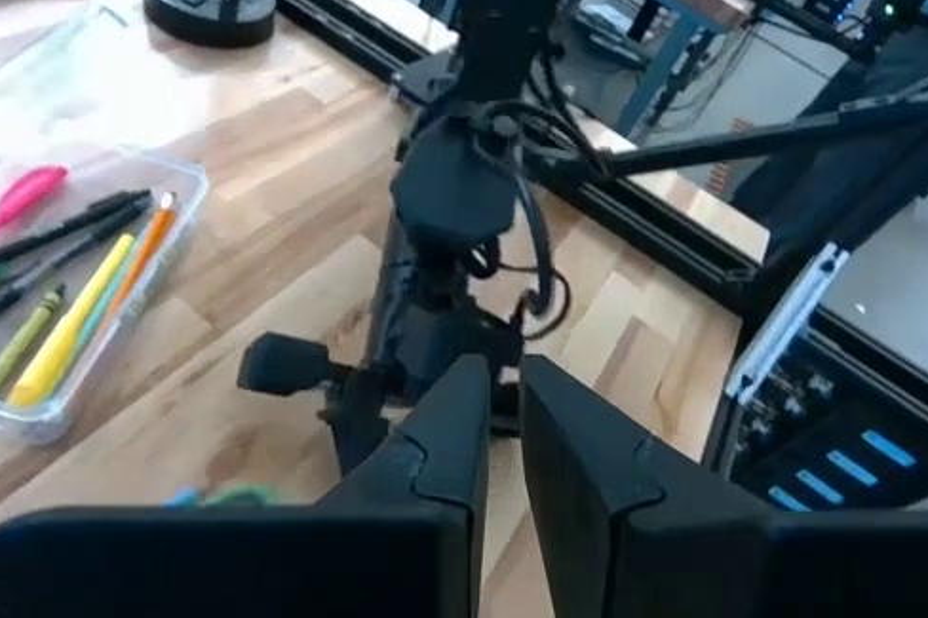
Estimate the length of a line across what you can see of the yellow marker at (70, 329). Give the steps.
Actual size ~ 12.9 cm
Endpoints: (20, 406), (132, 238)
Apparent size = sqrt((132 - 20)**2 + (406 - 238)**2) = 202 px
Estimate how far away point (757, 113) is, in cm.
312.4
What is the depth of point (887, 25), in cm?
135.7
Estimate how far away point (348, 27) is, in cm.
69.4
